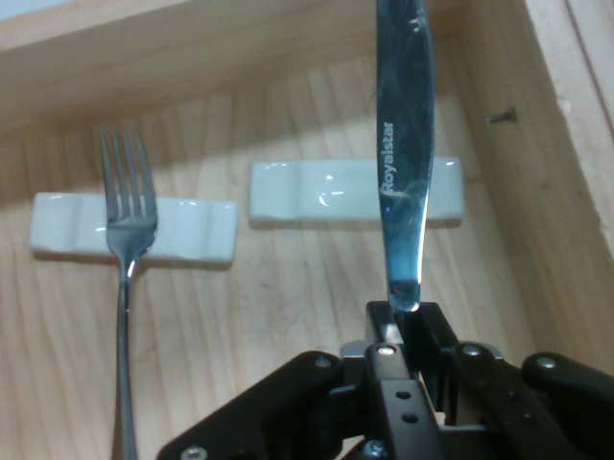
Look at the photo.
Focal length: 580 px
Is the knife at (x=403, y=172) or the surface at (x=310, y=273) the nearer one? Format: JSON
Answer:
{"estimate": "knife at (x=403, y=172)"}
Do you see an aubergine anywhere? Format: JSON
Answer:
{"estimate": false}
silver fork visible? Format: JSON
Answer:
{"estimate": true}
